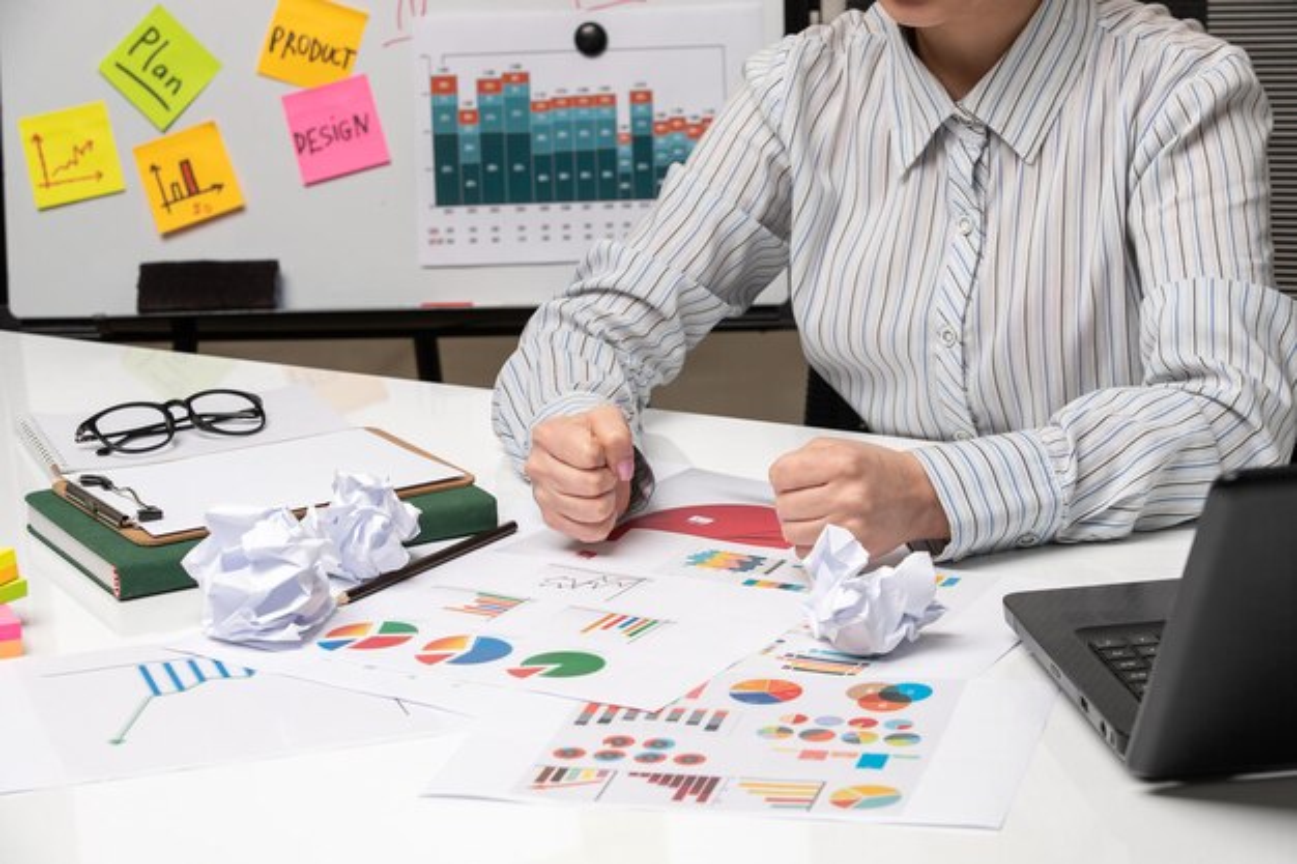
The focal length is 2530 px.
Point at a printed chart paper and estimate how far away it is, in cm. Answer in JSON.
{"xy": [780, 751], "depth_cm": 132.8}
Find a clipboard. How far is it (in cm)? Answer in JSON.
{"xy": [249, 461], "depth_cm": 177.4}
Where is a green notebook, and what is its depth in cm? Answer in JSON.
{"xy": [164, 560], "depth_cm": 156.2}
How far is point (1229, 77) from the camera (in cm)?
181.8
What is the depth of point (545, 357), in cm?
190.4
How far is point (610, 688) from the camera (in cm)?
139.7
